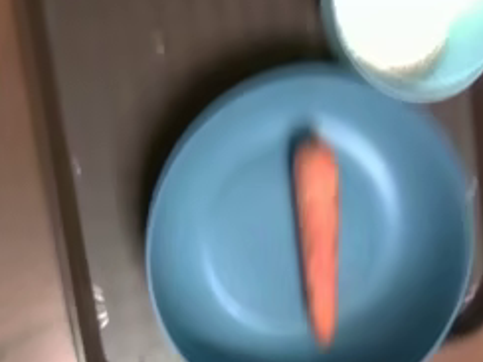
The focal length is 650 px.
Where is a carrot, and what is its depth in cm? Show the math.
Position in the image: (315, 175)
Opposite edges: (315, 137), (315, 337)
Size in pixels = 337 − 137 = 200 px
True size ≈ 12.6 cm
Depth = focal length × true size / size in pixels = 650 × 12.6 / 200 = 41.0 cm
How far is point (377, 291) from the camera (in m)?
0.43
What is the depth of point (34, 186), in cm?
36.5
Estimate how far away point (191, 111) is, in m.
0.39
